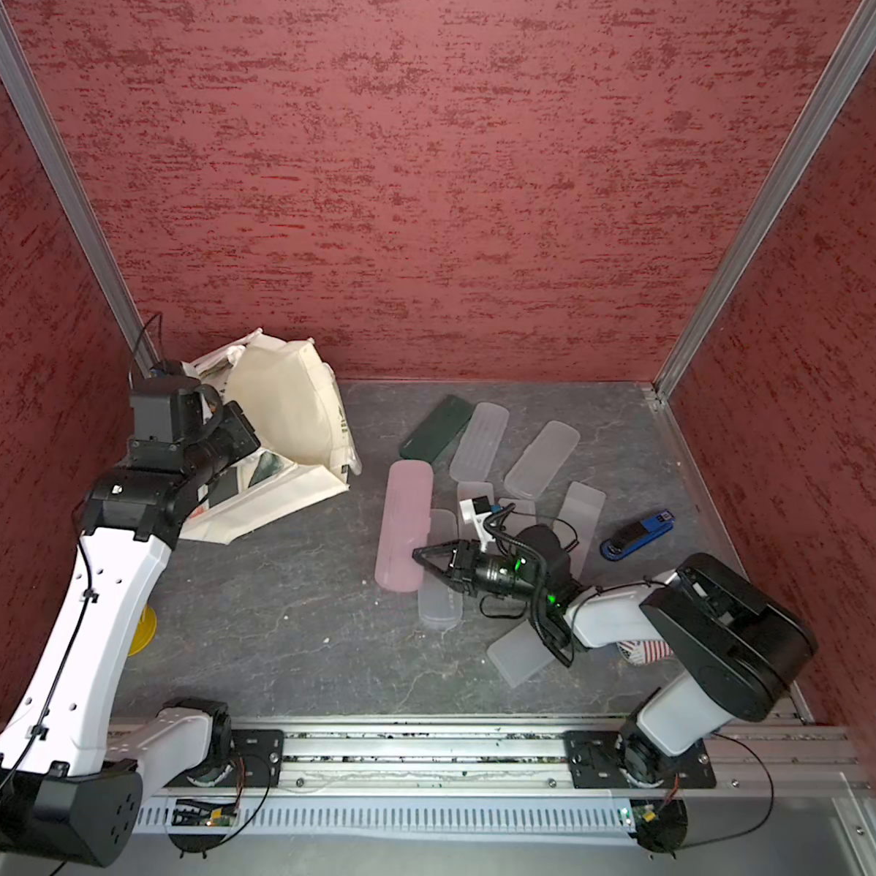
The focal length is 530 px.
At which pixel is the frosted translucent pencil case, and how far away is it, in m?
(539, 466), 1.084 m
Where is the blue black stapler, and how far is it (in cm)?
(657, 524), 96.4 cm
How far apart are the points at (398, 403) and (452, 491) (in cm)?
26.1
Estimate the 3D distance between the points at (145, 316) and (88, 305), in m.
0.14
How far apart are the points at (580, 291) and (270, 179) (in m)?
0.63
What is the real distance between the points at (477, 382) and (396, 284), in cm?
32.6
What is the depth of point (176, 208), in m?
0.94
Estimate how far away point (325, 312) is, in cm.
110.7
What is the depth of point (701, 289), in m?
1.07
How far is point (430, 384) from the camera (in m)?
1.25
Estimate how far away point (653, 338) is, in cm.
116.6
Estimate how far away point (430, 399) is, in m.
1.21
